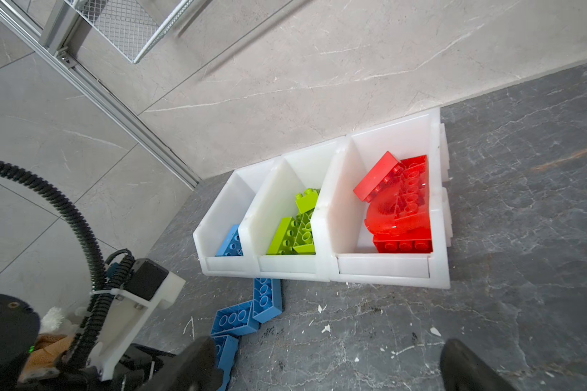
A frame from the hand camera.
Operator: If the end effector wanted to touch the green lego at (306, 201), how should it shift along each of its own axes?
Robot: It's 1.1 in left, 2.0 in down and 9.5 in forward in the gripper's frame.
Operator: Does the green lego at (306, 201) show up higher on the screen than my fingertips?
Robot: Yes.
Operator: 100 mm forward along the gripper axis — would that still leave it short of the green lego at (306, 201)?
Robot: Yes.
